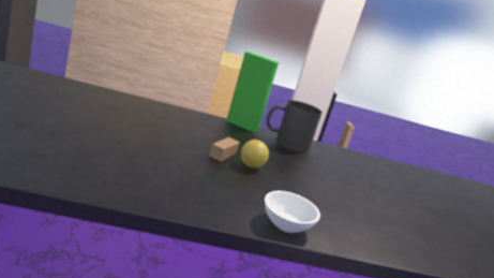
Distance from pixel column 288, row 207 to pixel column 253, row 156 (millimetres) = 153
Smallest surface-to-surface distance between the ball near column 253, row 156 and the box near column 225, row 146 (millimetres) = 22
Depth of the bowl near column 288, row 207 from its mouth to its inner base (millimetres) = 29
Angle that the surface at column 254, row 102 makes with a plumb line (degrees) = 0
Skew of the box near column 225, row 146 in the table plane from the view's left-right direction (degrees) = 63
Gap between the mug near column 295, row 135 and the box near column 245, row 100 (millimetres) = 19
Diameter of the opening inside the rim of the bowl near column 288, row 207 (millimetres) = 85
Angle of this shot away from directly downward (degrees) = 70
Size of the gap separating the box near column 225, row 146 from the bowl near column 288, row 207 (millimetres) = 174
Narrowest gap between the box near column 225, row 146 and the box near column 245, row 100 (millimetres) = 169
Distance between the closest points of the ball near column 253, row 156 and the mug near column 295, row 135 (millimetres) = 157
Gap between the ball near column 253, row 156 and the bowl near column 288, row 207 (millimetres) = 131
